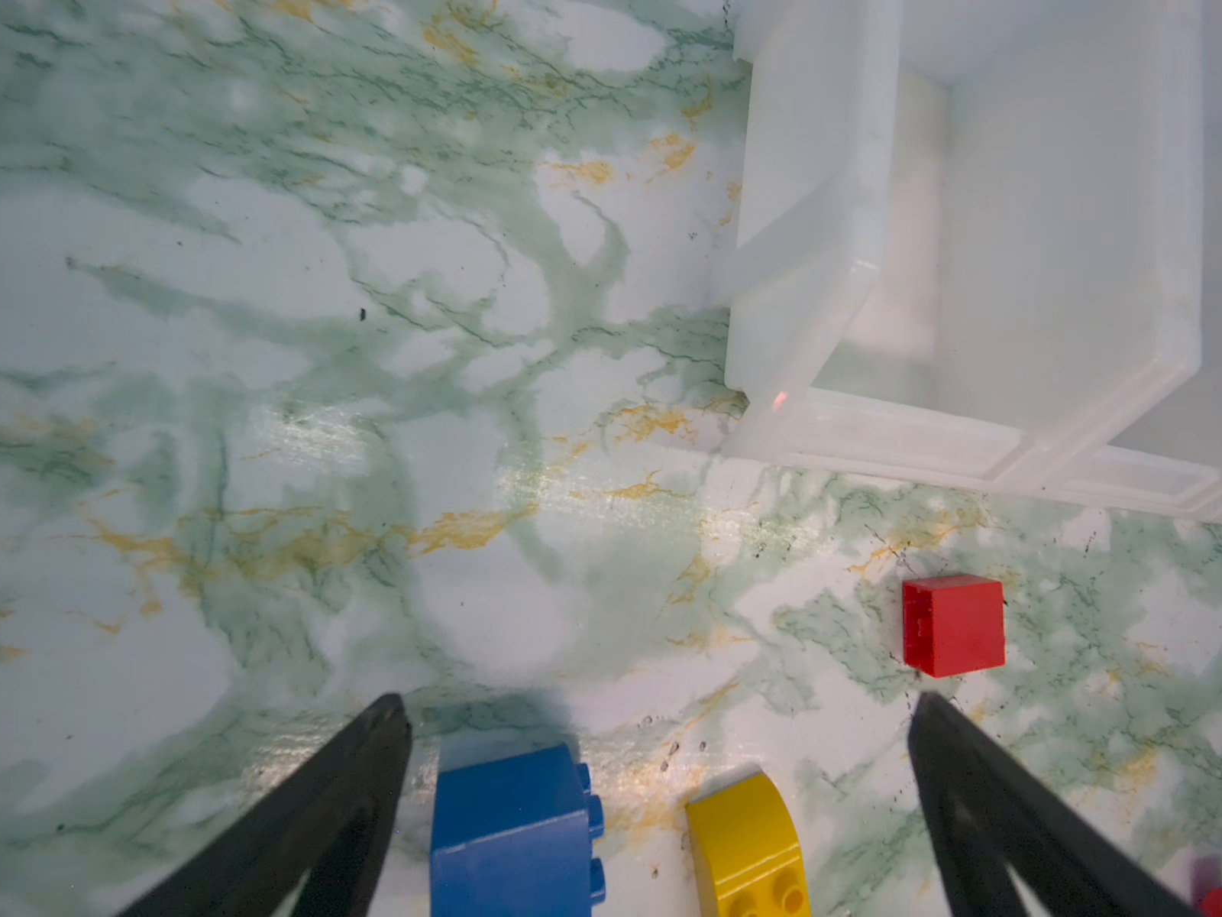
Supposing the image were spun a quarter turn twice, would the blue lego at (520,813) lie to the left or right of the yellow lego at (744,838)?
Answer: right
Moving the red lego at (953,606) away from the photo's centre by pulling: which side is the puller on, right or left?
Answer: right
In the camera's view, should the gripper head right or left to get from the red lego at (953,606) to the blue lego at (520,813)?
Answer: left
